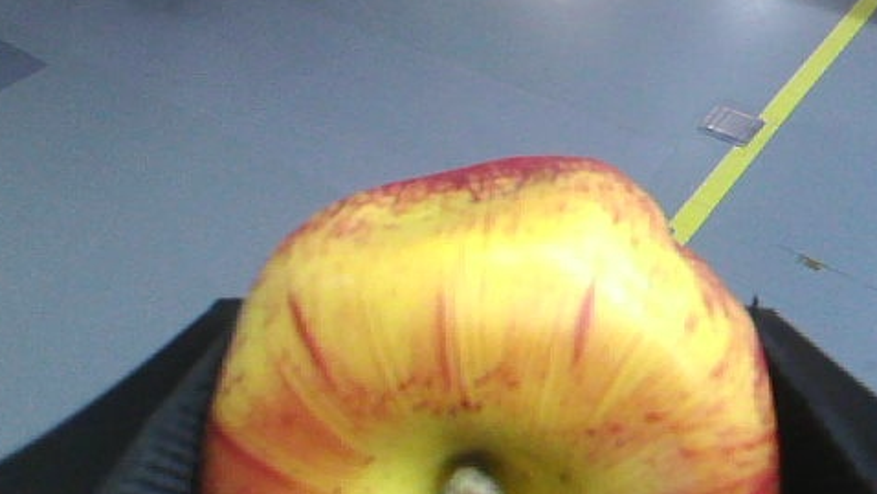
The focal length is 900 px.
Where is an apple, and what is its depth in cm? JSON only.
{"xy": [492, 412], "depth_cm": 9.0}
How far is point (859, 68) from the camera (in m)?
2.24
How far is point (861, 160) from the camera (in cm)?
196.3
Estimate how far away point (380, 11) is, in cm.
255.0
